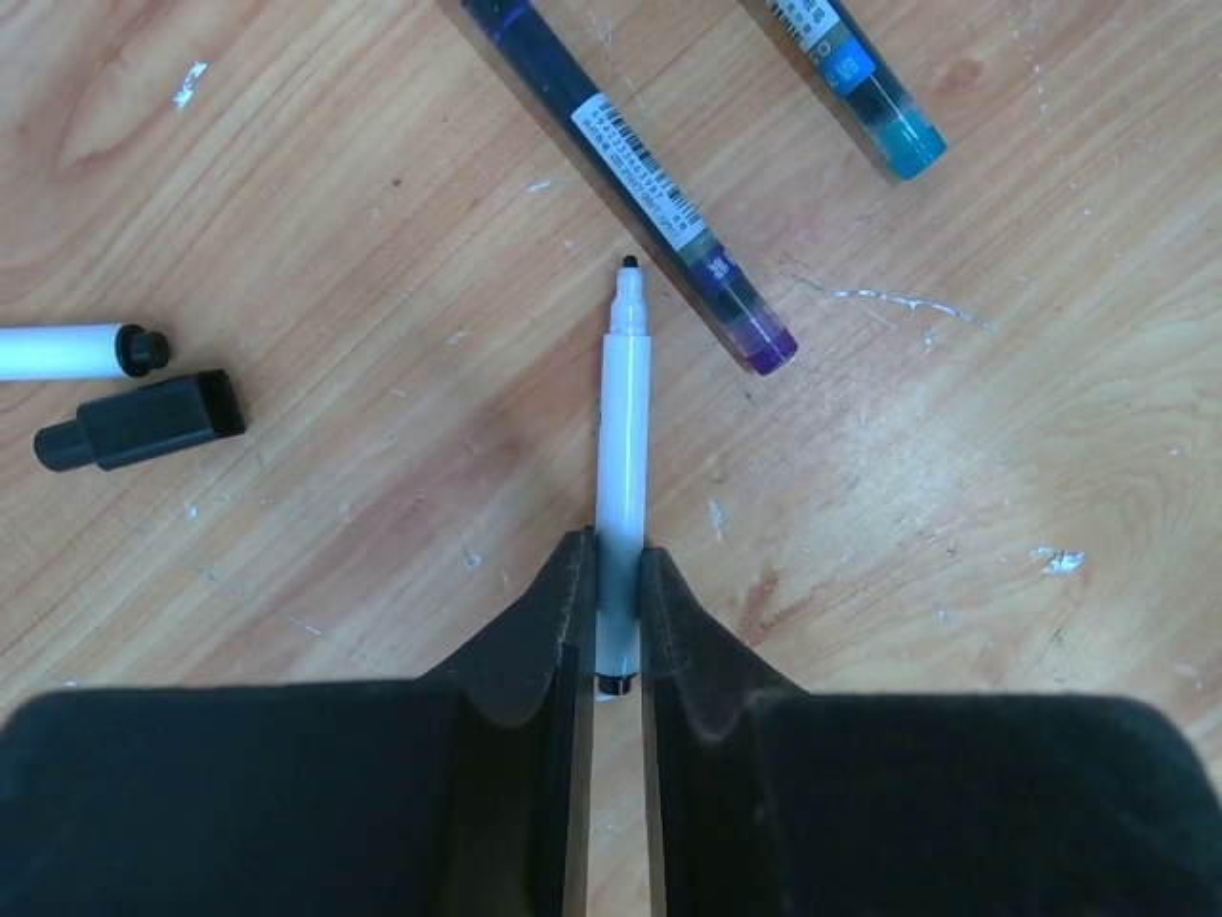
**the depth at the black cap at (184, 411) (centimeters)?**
13.3

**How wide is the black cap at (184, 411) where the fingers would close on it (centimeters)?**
1.2

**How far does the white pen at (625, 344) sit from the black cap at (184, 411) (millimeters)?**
81

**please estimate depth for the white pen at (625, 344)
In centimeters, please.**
13.9

